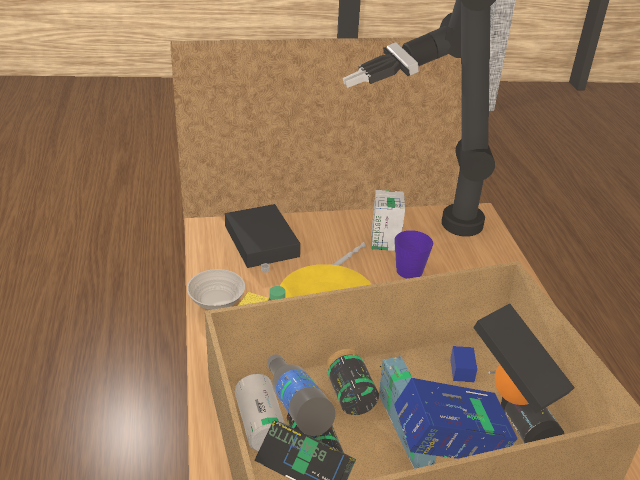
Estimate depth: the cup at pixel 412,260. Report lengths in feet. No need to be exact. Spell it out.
five feet
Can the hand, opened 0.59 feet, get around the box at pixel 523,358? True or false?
true
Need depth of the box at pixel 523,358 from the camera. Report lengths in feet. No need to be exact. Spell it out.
four feet
